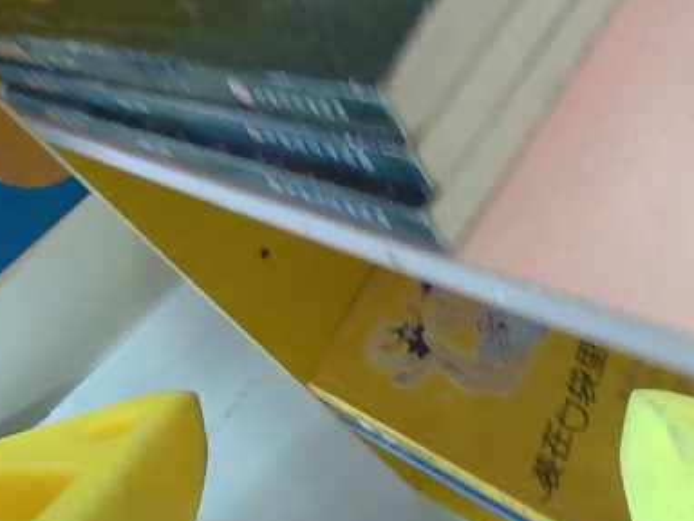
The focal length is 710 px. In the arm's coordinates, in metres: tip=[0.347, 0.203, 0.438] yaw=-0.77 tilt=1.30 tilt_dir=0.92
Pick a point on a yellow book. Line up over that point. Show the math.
Yellow book: at (505, 406)
Going straight down, the gripper lands at: (463, 484)
Error right in the picture ≈ -0.047 m, after correcting for the viewing angle (in raw pixels, the point is right of the landing spot)
Error up in the picture ≈ 0.131 m
Picture right, in the arm's axes = (cos(yaw), sin(yaw)) = (cos(-0.77), sin(-0.77)) = (0.718, -0.696)
Picture up, in the arm's axes = (-sin(yaw), cos(yaw)) = (0.696, 0.718)
Move = error right * picture right + error up * picture up = -0.047 * (0.718, -0.696) + 0.131 * (0.696, 0.718) = (0.057, 0.127) m
New position = tip + move = (0.347, 0.203) + (0.057, 0.127) = (0.404, 0.330) m
Length of the move = sqrt(0.057^2 + 0.127^2) = 0.139 m
Lined up already (within 0.02 m)? 0.139 >= 0.02, so no
